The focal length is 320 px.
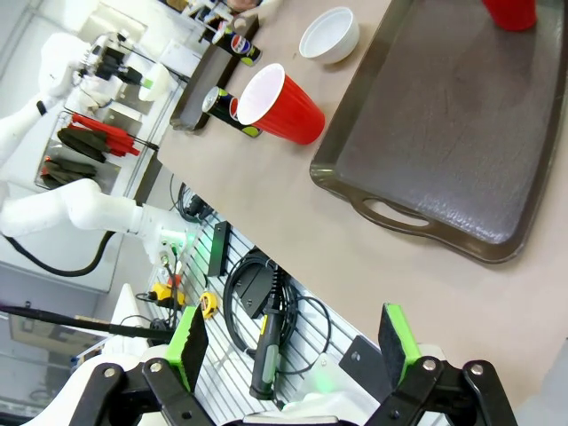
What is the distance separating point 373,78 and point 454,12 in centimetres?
16.1

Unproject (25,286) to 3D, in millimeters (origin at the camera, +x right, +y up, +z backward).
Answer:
(-3539, -909, -3300)

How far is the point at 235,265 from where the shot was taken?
748 mm

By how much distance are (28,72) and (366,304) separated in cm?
446.2

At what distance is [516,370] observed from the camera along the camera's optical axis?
0.661ft

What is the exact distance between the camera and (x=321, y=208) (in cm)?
42.6

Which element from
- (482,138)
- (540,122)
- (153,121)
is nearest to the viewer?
(540,122)

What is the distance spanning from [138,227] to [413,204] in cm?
83.0

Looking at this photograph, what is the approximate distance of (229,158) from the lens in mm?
658

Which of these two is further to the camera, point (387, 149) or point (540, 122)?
point (387, 149)

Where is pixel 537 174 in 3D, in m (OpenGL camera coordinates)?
(0.232, 0.042, -0.229)

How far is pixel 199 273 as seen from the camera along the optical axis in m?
0.895

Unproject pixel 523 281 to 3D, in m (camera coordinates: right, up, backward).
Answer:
(0.209, -0.055, -0.224)

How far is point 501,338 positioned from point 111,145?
13.347 feet

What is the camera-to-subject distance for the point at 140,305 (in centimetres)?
112.2

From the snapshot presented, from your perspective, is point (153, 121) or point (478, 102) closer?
point (478, 102)

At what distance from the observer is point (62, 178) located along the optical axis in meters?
3.348

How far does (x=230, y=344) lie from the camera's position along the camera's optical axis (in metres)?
0.706

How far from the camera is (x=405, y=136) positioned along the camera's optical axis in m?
0.357

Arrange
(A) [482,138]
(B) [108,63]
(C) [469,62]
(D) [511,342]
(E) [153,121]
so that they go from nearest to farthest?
(D) [511,342] < (A) [482,138] < (C) [469,62] < (B) [108,63] < (E) [153,121]

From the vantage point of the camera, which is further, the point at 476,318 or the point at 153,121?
the point at 153,121

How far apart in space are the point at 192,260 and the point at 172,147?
1.186 ft

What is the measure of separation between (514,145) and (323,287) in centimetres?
27.1
